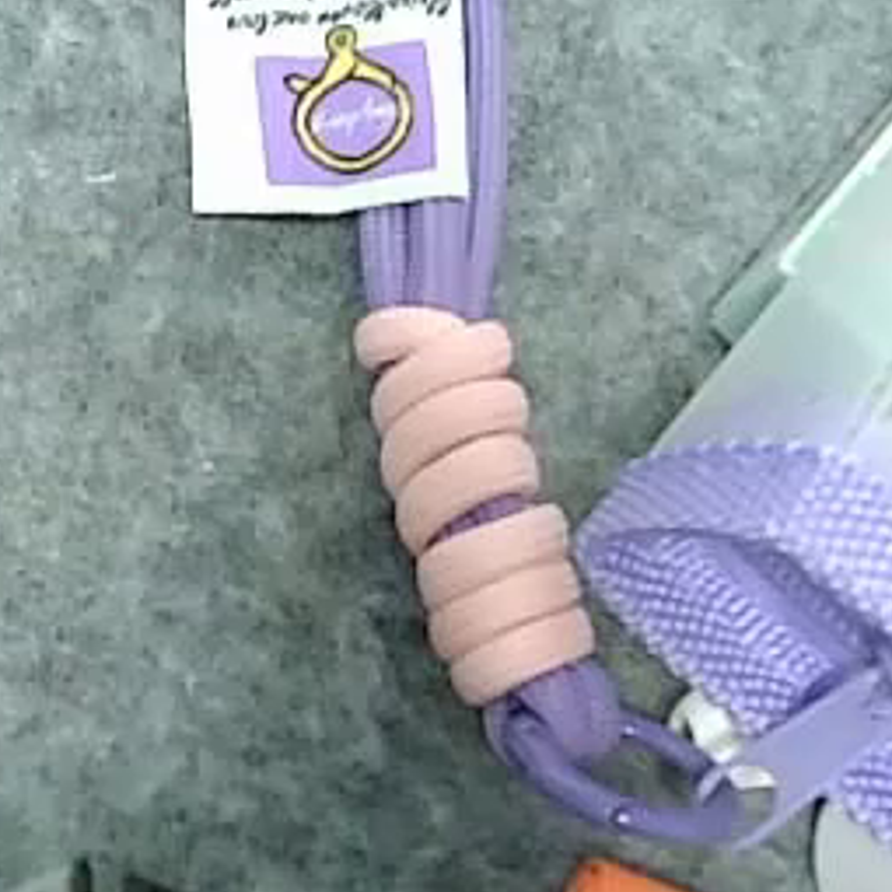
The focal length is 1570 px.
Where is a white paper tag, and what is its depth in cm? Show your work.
Pixel: (323, 61)
Edges: (190, 82), (463, 71)
Size in pixels = sqrt((463 - 190)^2 + (82 - 71)^2) = 273 px
True size: about 3.0 cm
Depth = focal length * true size / size in pixels = 1570 * 3.0 / 273 = 17.3 cm
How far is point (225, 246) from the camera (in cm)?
17.2
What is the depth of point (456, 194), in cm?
17.7
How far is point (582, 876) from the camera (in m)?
0.16
